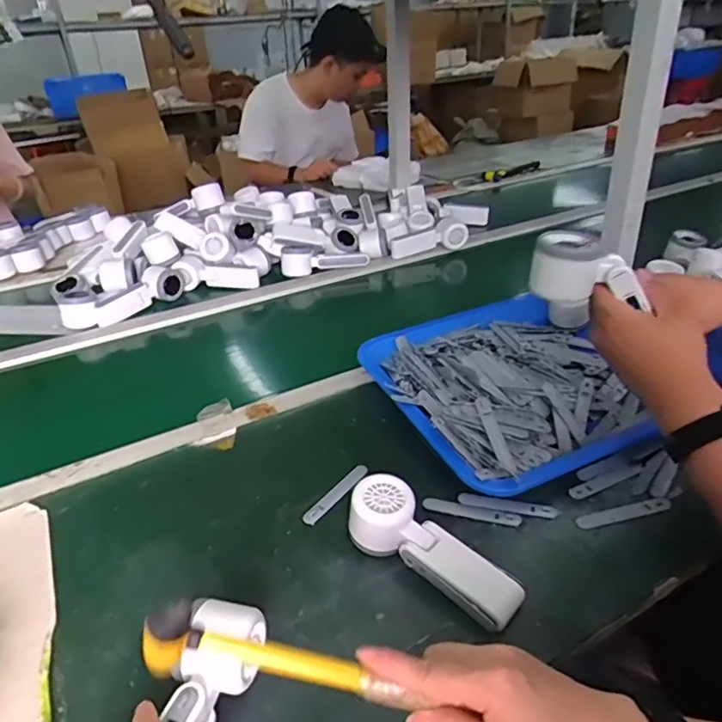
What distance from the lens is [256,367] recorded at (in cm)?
124.1

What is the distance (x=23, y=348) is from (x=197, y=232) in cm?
37.2

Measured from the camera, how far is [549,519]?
0.549 meters

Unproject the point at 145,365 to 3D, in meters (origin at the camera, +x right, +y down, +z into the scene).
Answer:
(-0.443, 0.010, 1.151)

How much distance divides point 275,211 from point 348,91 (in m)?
0.950

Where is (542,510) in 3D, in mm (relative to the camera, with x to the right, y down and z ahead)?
(180, 149, 556)

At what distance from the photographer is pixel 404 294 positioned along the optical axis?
3.986 ft

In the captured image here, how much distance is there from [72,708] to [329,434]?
0.360 metres

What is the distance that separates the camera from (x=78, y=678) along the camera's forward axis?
0.439m

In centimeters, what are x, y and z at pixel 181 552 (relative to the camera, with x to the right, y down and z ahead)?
(-17.2, 18.3, 53.6)

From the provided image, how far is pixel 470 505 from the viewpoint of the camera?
564mm

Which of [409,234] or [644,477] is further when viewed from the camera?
[409,234]

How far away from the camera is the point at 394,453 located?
64.6cm

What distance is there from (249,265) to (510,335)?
52.6 cm

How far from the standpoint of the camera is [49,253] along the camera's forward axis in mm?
1255

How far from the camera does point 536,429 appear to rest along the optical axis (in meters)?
0.605

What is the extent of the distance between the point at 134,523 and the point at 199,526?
7.0 cm

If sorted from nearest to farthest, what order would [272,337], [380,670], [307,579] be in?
[380,670]
[307,579]
[272,337]

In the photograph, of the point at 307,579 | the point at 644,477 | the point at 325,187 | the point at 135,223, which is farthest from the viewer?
the point at 325,187

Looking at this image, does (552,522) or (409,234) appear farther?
(409,234)

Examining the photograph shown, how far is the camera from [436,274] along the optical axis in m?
1.205

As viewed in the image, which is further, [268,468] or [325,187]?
[325,187]

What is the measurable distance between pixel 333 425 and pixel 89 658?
0.347 meters
